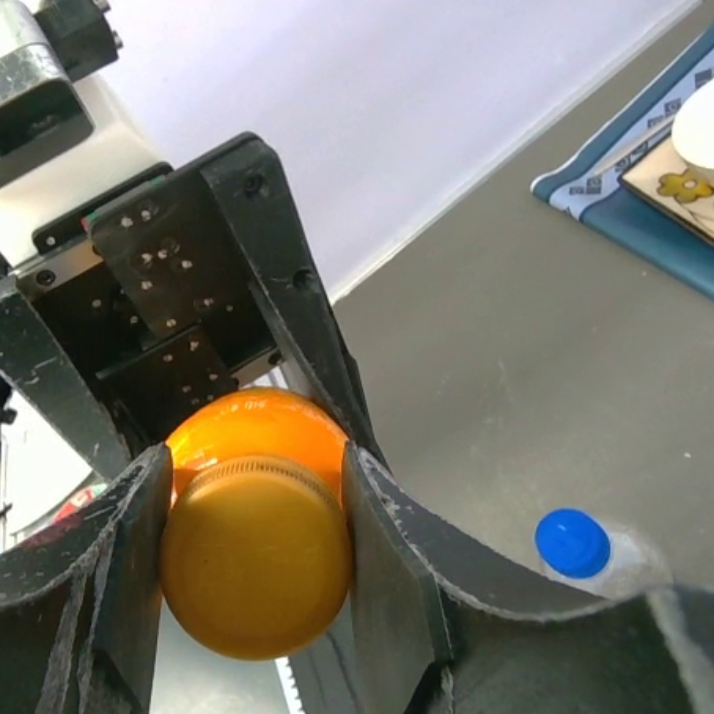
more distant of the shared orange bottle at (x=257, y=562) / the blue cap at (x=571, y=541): the blue cap
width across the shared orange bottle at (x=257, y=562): 1.4 inches
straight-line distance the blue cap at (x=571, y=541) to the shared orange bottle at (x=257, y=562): 8.6 inches
